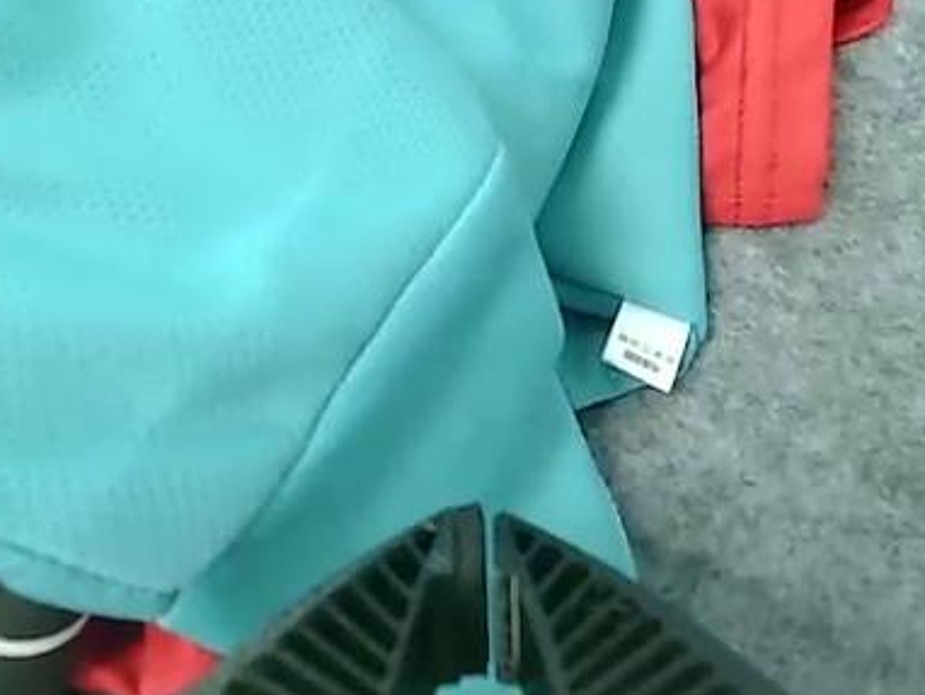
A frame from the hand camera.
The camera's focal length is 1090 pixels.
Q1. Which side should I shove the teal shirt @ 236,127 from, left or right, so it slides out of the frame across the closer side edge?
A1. right

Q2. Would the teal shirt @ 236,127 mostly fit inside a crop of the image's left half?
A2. yes

